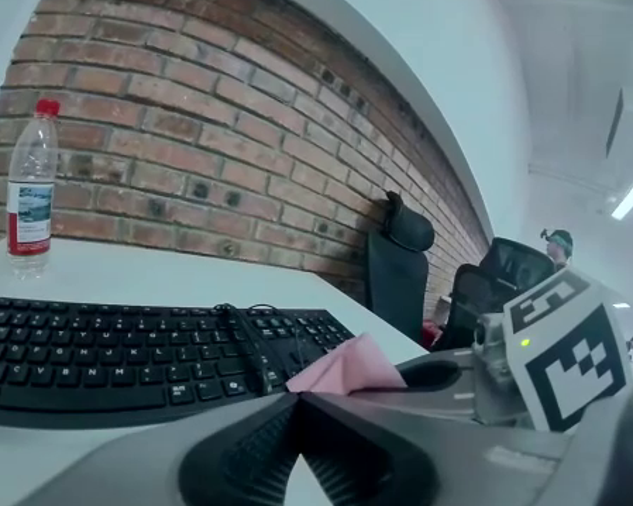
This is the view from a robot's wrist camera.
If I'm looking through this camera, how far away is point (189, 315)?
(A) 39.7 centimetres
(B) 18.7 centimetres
B
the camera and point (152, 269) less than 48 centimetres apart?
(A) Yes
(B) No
A
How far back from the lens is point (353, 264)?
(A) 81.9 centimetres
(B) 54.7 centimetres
A
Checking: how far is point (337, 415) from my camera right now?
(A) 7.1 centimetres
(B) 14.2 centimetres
A
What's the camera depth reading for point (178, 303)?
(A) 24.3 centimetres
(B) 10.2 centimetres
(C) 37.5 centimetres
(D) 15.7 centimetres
A
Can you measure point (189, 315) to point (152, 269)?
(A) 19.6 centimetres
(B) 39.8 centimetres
A
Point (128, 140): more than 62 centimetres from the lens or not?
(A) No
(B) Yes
A
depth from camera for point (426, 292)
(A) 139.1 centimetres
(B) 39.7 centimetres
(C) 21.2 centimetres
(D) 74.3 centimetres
A
